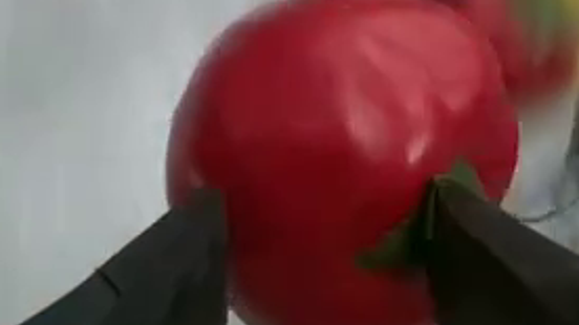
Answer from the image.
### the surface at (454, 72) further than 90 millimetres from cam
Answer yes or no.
yes

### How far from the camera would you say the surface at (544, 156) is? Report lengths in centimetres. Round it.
approx. 38 centimetres

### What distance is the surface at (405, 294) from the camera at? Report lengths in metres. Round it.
approx. 0.11 metres

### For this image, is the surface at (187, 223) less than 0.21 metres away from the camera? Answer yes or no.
yes

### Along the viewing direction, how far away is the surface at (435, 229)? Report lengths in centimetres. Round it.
approx. 10 centimetres

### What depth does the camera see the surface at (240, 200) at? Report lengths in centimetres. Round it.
approx. 11 centimetres

